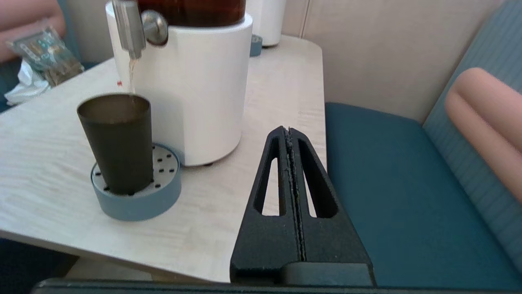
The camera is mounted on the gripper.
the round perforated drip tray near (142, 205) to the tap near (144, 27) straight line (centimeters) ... 23
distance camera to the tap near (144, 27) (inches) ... 12
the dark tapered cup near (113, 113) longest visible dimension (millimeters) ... 130
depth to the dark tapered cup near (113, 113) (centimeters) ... 33
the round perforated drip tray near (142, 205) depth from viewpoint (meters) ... 0.36
